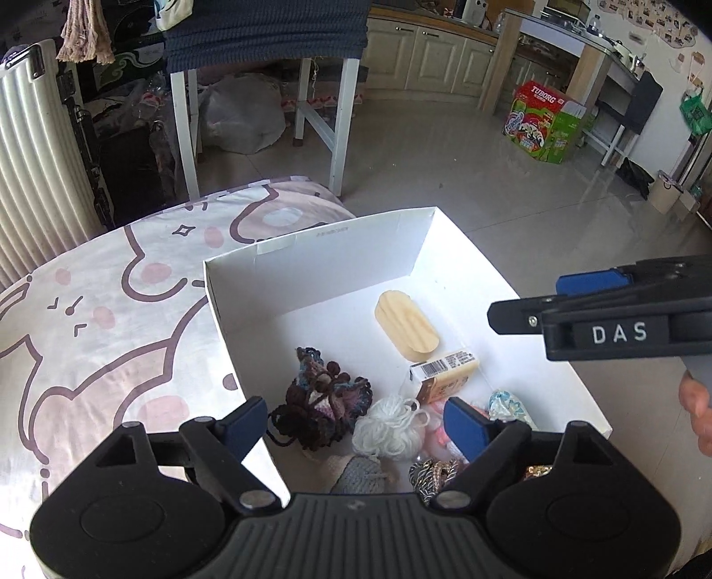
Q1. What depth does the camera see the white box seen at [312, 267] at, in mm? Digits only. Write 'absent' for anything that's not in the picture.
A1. 339

